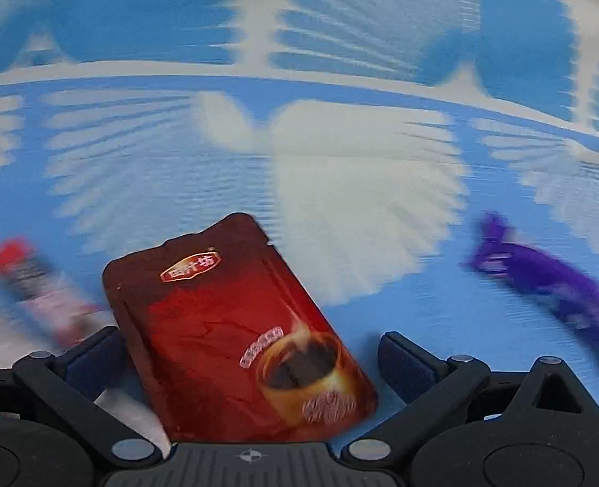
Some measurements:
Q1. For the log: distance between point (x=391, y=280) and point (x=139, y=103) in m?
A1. around 0.181 m

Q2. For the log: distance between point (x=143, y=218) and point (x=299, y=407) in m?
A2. around 0.126 m

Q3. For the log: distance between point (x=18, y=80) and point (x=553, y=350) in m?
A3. around 0.357 m

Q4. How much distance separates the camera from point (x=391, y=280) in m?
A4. around 0.182 m

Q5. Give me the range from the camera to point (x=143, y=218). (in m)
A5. around 0.190 m

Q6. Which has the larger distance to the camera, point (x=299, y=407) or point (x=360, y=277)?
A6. point (x=360, y=277)

